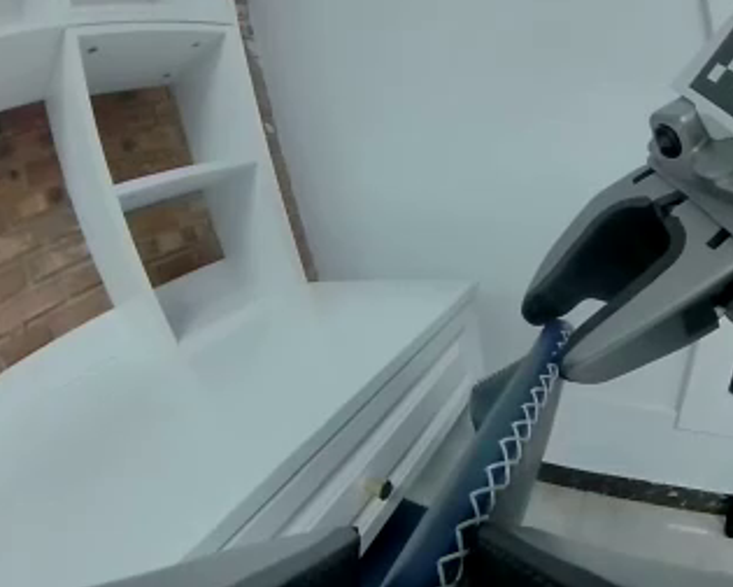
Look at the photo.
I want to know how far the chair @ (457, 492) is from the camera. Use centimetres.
Approximately 10.2cm

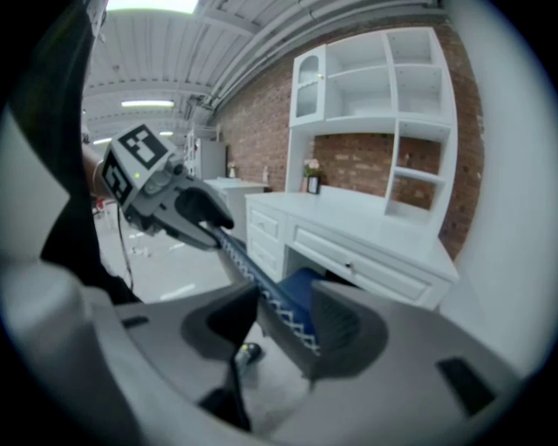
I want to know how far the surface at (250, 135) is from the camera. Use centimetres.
Approximately 176.7cm

